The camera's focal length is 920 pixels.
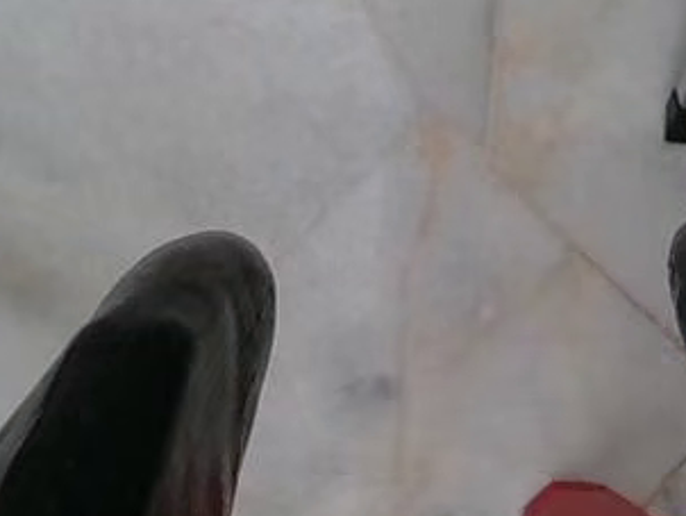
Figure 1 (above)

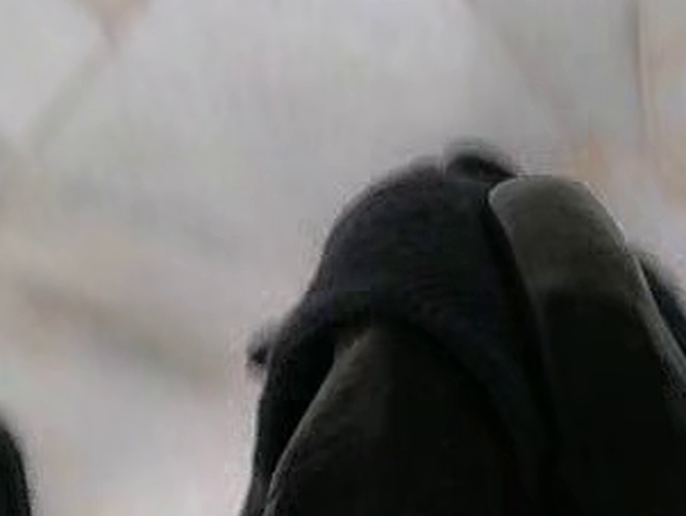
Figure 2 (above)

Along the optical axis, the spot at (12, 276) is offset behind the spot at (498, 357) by 24.0 inches.
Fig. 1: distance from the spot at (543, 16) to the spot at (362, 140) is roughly 6.4 inches
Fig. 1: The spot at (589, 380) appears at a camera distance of 25.9 inches.
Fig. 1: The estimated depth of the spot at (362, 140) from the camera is 26.5 inches.
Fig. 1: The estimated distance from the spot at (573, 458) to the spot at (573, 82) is 10.7 inches.
